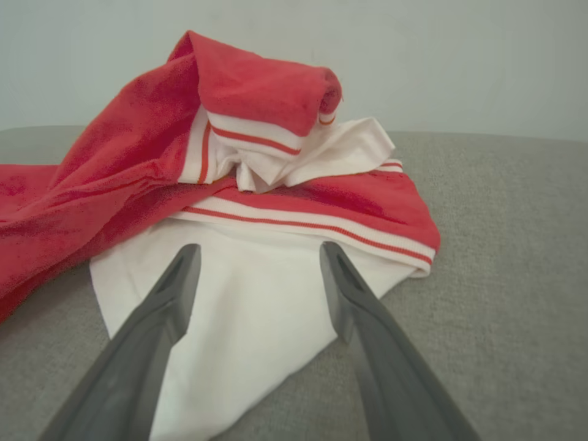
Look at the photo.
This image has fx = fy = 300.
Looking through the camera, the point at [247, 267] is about 15.3 cm away.
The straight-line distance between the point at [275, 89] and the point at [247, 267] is 9.2 cm.
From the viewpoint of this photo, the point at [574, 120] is 36.4 cm away.
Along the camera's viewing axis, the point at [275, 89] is 15.4 cm out.
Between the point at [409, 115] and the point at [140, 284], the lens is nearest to the point at [140, 284].
